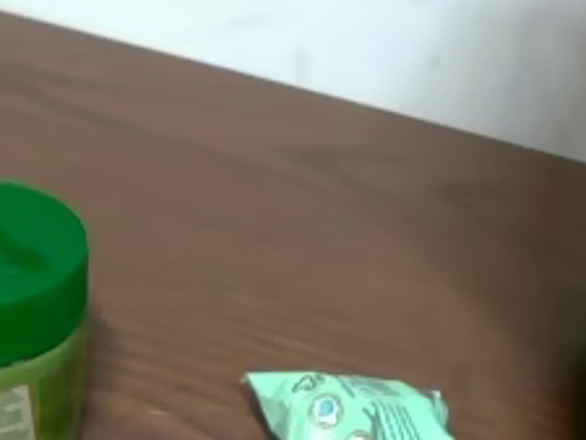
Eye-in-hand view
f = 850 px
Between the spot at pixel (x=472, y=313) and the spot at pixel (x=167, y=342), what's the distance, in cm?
~15.5 centimeters

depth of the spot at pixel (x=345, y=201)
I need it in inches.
The camera is 19.3 inches from the spot at pixel (x=345, y=201).

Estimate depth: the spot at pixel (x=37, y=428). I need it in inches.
It's 10.5 inches away.

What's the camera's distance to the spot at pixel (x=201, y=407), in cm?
Depth: 32.8 centimeters.

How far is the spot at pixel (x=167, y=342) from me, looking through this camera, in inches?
Estimated at 14.1 inches.

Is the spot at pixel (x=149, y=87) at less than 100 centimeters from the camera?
yes

